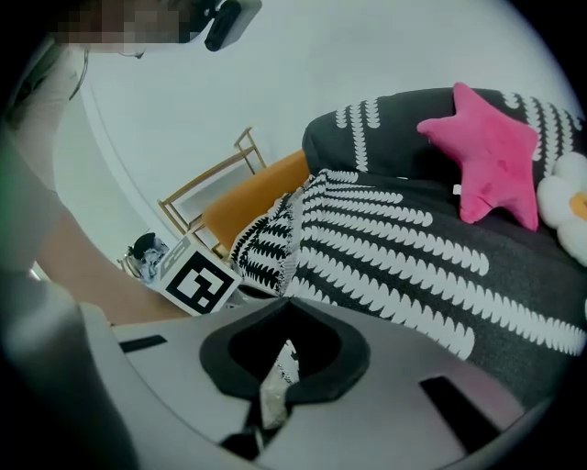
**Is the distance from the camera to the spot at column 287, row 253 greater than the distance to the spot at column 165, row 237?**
no

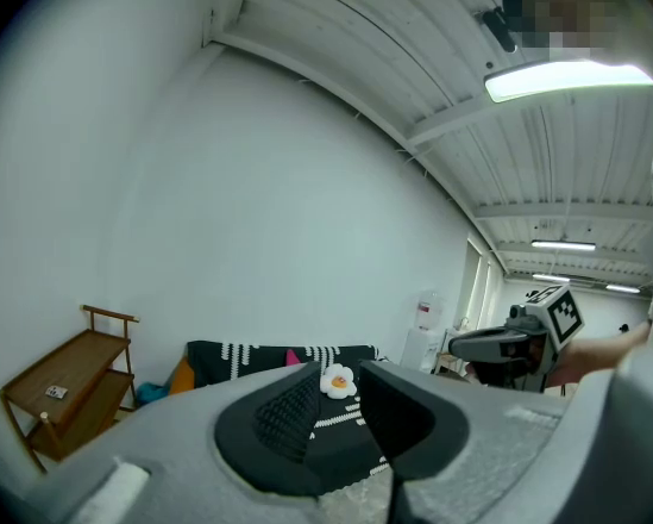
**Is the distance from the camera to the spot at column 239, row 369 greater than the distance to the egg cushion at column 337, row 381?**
no

